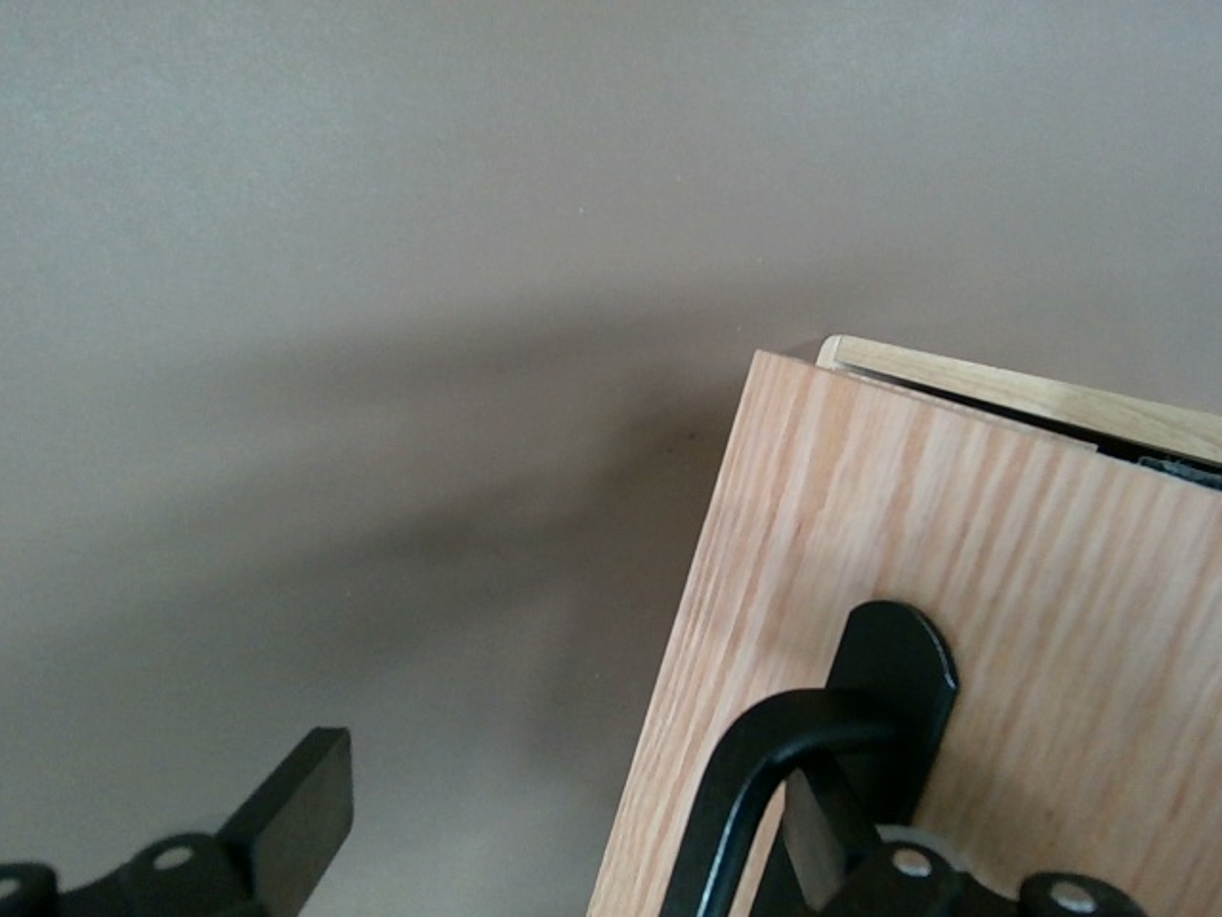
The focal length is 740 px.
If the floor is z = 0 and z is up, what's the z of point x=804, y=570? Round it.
It's 21 centimetres up.
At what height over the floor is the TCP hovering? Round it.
The tips are 21 centimetres up.
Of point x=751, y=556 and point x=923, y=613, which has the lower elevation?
It's point x=751, y=556.
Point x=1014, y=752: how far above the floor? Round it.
It's 27 centimetres up.
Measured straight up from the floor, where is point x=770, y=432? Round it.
Its height is 18 centimetres.
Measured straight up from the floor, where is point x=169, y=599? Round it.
It's 0 centimetres up.
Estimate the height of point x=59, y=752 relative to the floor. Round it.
Its height is 0 centimetres.
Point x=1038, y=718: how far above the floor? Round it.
It's 27 centimetres up.
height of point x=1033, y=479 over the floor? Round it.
It's 25 centimetres up.
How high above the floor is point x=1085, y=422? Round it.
It's 17 centimetres up.
